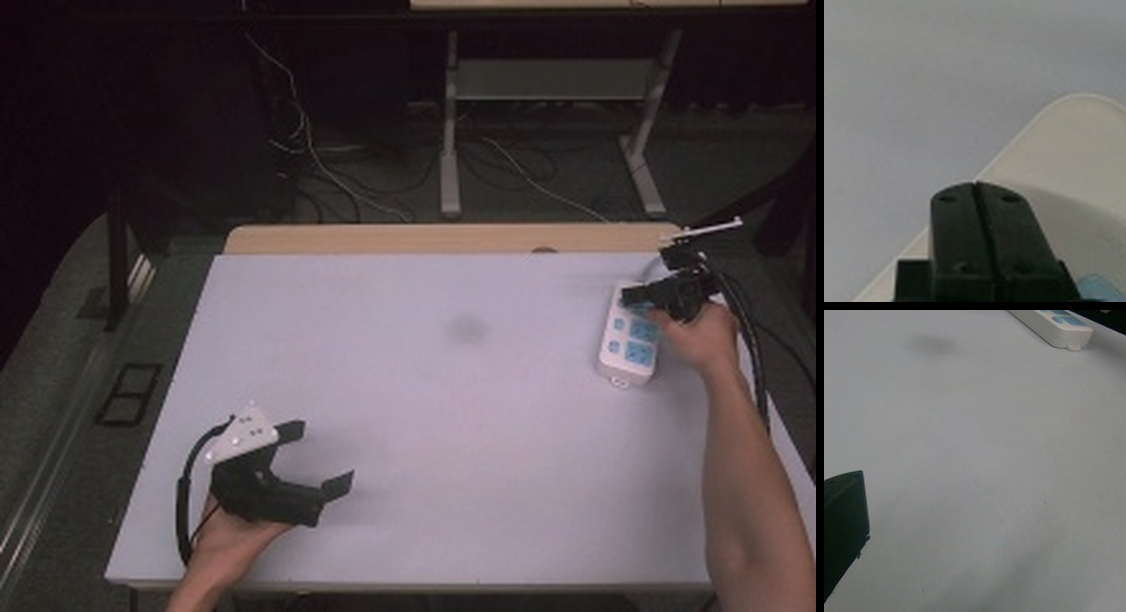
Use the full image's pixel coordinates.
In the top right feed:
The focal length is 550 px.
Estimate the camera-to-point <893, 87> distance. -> 16.8cm
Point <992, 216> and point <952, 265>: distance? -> 1.5cm
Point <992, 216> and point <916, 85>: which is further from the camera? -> point <916, 85>
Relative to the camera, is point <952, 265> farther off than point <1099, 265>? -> nope
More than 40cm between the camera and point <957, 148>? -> nope
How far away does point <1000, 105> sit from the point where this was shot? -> 16.1cm
